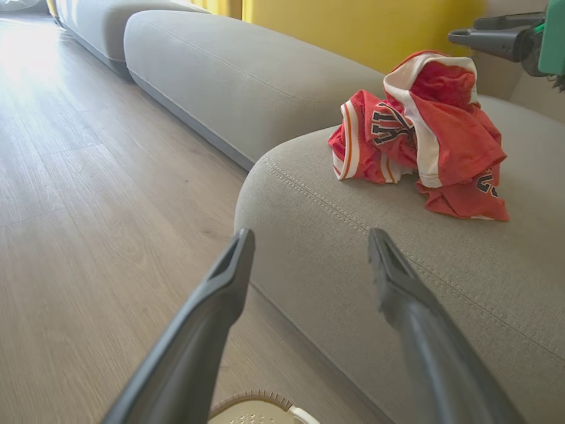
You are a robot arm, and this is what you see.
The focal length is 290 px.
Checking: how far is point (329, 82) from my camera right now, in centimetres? 75.5 cm
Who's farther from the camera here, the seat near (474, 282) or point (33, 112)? Point (33, 112)
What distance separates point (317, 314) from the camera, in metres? 0.416 m
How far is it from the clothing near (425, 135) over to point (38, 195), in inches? 37.0 in
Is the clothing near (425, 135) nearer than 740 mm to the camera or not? Yes
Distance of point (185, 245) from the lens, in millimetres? 722 mm
